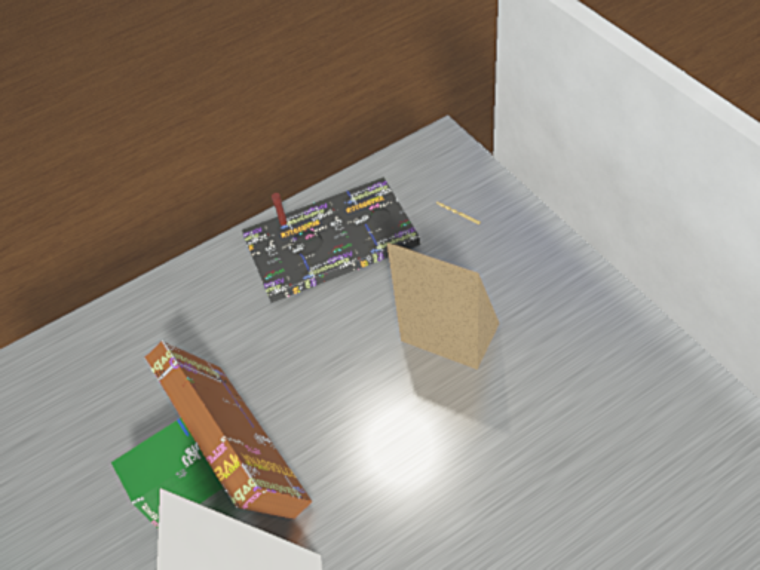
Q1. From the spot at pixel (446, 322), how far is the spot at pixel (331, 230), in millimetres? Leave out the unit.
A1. 196

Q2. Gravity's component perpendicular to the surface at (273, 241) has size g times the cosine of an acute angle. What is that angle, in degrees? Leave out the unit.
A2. 0

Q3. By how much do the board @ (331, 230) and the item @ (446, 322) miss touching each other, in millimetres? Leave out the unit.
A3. 62

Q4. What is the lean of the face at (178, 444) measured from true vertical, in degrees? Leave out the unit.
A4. 90

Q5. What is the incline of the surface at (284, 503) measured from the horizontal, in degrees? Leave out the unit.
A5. 90

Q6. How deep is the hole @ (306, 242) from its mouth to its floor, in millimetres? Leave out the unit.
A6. 7

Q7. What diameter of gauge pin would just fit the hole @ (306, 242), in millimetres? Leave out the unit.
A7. 34

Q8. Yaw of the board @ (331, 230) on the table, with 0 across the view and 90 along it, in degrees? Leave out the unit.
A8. 23

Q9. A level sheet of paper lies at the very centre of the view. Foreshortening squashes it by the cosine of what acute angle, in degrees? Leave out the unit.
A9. 36

